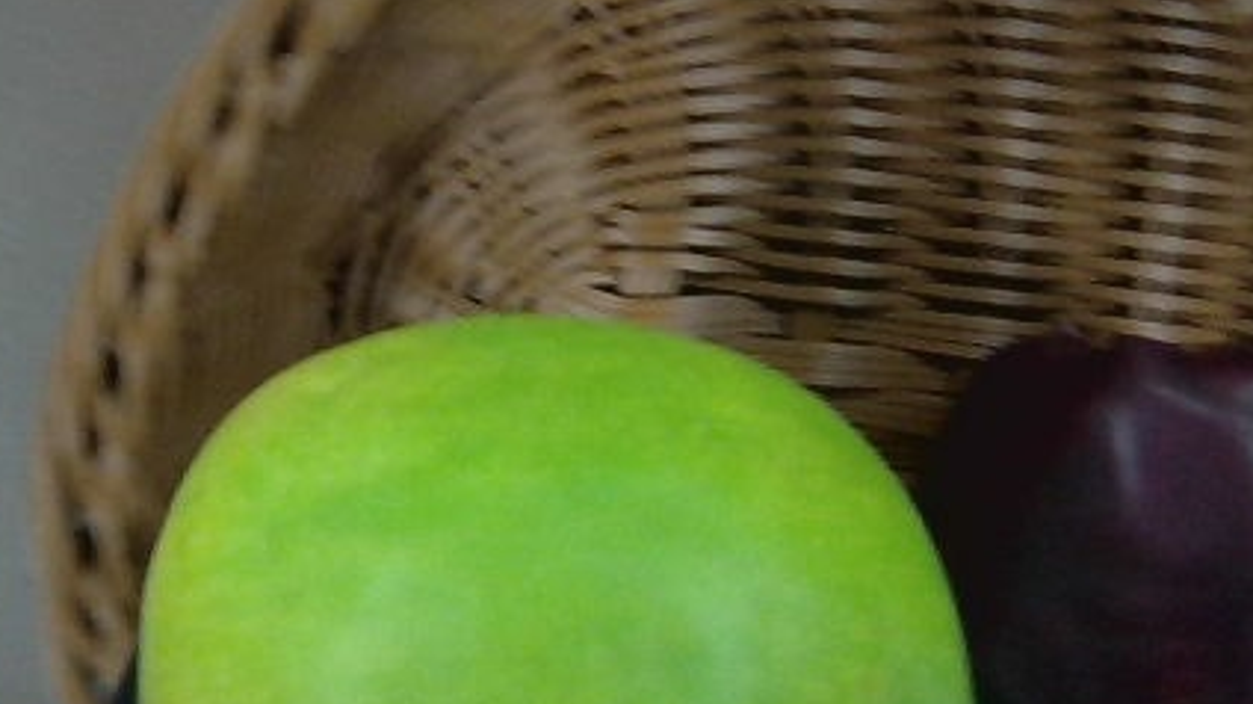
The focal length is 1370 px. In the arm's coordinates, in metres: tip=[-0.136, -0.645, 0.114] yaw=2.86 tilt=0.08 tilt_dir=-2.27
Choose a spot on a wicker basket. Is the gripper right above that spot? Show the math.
Wicker basket: at (858, 36)
Where the gripper would land: (535, 666)
Gap right in the image ~ 0.073 m
Gap up in the image ~ 0.077 m
Image right, in the arm's axes = (cos(yaw), sin(yaw)) = (cos(2.86), sin(2.86)) = (-0.961, 0.278)
Image up, in the arm's axes = (-sin(yaw), cos(yaw)) = (-0.278, -0.961)
Move = gap right * image right + gap up * image up = 0.073 * (-0.961, 0.278) + 0.077 * (-0.278, -0.961) = (-0.092, -0.054) m
Target = tip + move = (-0.136, -0.645) + (-0.092, -0.054) = (-0.228, -0.699) m
Distance to move = sqrt((-0.092)**2 + (-0.054)**2) = 0.107 m
Lined up (within 0.02 m)? 0.107 >= 0.02, so no
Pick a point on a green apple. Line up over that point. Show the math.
Green apple: at (524, 598)
Where the gripper would land: (535, 666)
Gap right in the image ~ -0.003 m
Gap up in the image ~ 0.016 m
Image right, in the arm's axes = (cos(yaw), sin(yaw)) = (cos(2.86), sin(2.86)) = (-0.961, 0.278)
Image up, in the arm's axes = (-sin(yaw), cos(yaw)) = (-0.278, -0.961)
Move = gap right * image right + gap up * image up = -0.003 * (-0.961, 0.278) + 0.016 * (-0.278, -0.961) = (-0.002, -0.016) m
Target = tip + move = (-0.136, -0.645) + (-0.002, -0.016) = (-0.138, -0.661) m
Distance to move = sqrt((-0.002)**2 + (-0.016)**2) = 0.016 m
Lined up already (within 0.02 m)? 0.016 < 0.02, so yes
